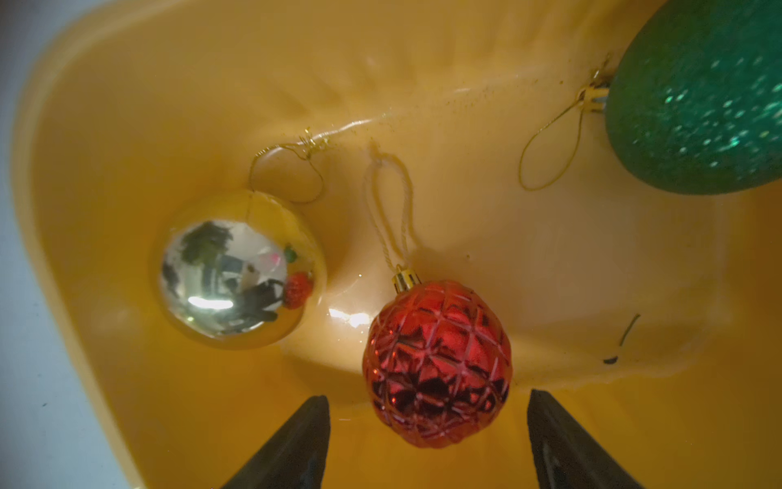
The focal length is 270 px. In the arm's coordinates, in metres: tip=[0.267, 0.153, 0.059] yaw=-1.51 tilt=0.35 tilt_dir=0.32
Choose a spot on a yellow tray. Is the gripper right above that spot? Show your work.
Yellow tray: at (169, 85)
Going straight down, the gripper lands at: (407, 408)
Error right in the picture ~ -0.068 m
Error up in the picture ~ 0.097 m
Picture right, in the arm's axes = (cos(yaw), sin(yaw)) = (cos(-1.51), sin(-1.51)) = (0.061, -0.998)
Picture up, in the arm's axes = (-sin(yaw), cos(yaw)) = (0.998, 0.061)
Move = error right * picture right + error up * picture up = -0.068 * (0.061, -0.998) + 0.097 * (0.998, 0.061) = (0.093, 0.074) m
Target = tip + move = (0.267, 0.153) + (0.093, 0.074) = (0.360, 0.227) m
Distance to move = sqrt(0.093**2 + 0.074**2) = 0.119 m
Lined up (within 0.02 m)? 0.119 >= 0.02, so no
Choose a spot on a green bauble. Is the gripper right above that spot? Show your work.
Green bauble: at (693, 109)
Going straight down, the gripper lands at: (407, 408)
Error right in the picture ~ 0.083 m
Error up in the picture ~ 0.091 m
Picture right, in the arm's axes = (cos(yaw), sin(yaw)) = (cos(-1.51), sin(-1.51)) = (0.061, -0.998)
Picture up, in the arm's axes = (-sin(yaw), cos(yaw)) = (0.998, 0.061)
Move = error right * picture right + error up * picture up = 0.083 * (0.061, -0.998) + 0.091 * (0.998, 0.061) = (0.096, -0.077) m
Target = tip + move = (0.267, 0.153) + (0.096, -0.077) = (0.363, 0.076) m
Distance to move = sqrt(0.096**2 + (-0.077)**2) = 0.123 m
Lined up (within 0.02 m)? 0.123 >= 0.02, so no
